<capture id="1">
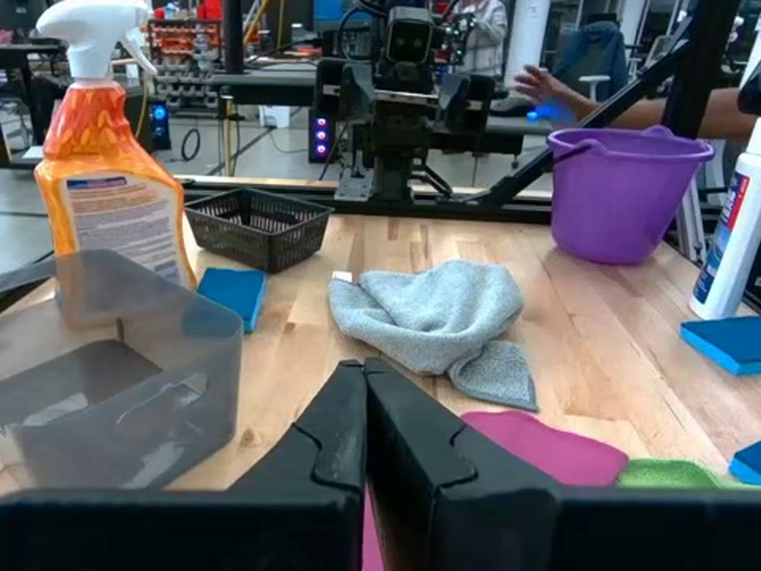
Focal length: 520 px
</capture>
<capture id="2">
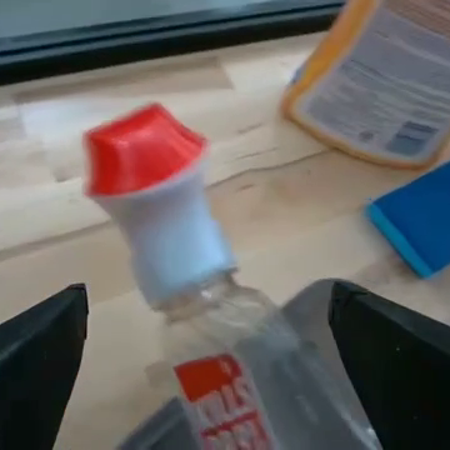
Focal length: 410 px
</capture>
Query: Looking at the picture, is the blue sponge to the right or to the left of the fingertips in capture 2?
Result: Right.
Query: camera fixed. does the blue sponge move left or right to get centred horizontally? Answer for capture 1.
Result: Right.
